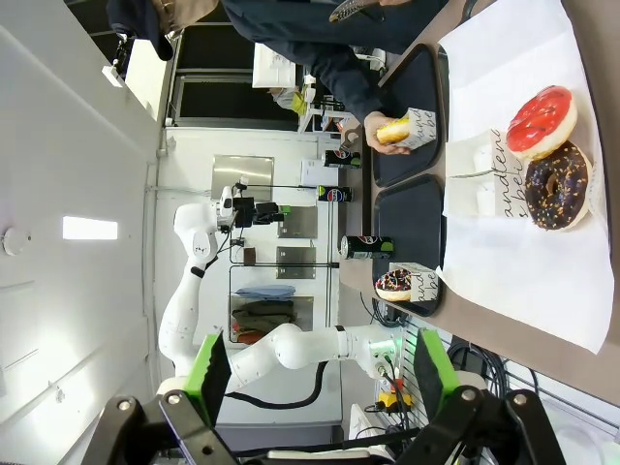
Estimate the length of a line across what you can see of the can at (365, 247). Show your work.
Actual size ≈ 12.4 cm
Endpoints: (340, 247), (393, 247)
Apparent size = 393 − 340 = 53 px
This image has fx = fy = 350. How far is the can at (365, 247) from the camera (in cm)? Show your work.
Depth = focal length × actual size ÷ apparent size = 350 × 12.4 ÷ 53 = 81.9 cm
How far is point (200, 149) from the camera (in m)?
4.226
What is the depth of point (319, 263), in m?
4.172
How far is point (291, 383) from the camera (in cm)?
405.2
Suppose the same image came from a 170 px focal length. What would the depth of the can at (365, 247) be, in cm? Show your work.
Depth = focal length × actual size ÷ apparent size = 170 × 12.4 ÷ 53 = 39.8 cm
